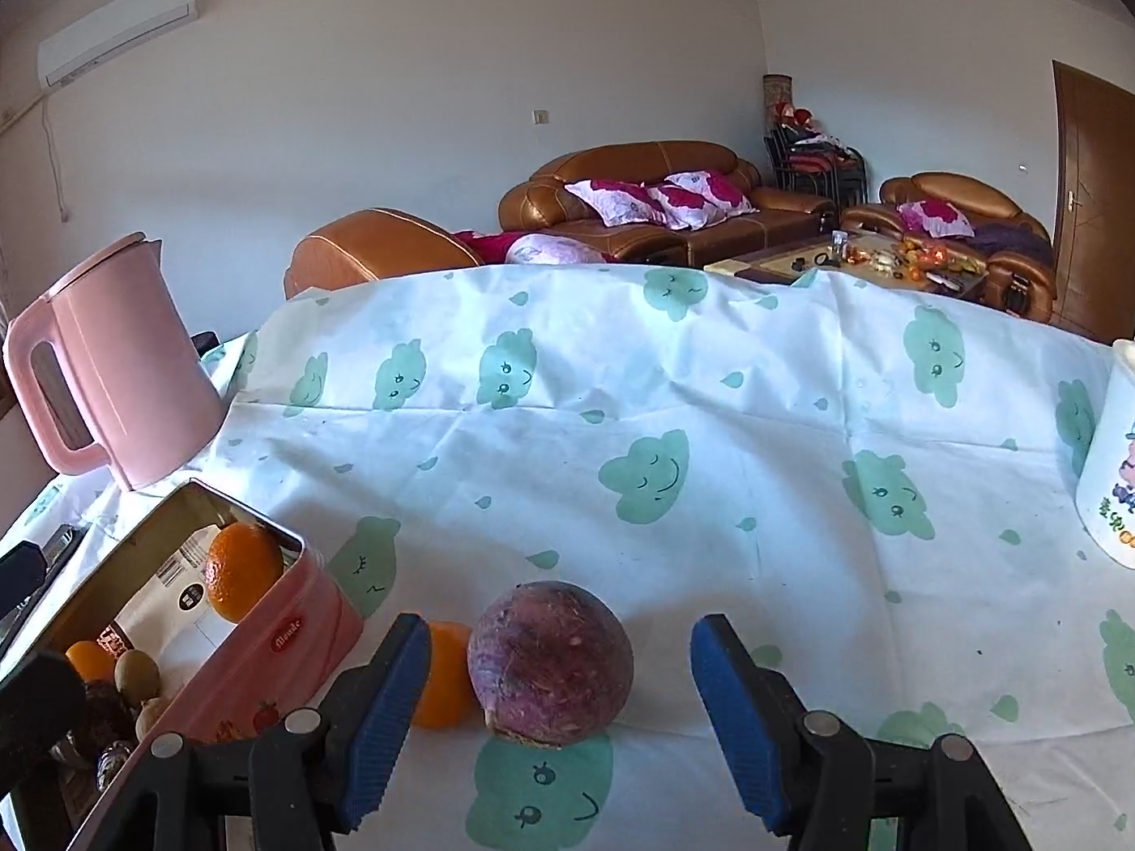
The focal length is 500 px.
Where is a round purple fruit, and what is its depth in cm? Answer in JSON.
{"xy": [549, 675], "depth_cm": 12.6}
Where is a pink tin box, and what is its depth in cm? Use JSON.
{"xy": [286, 625], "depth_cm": 15.9}
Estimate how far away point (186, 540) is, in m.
0.24
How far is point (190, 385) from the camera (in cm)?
35.6
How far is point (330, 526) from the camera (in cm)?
24.5
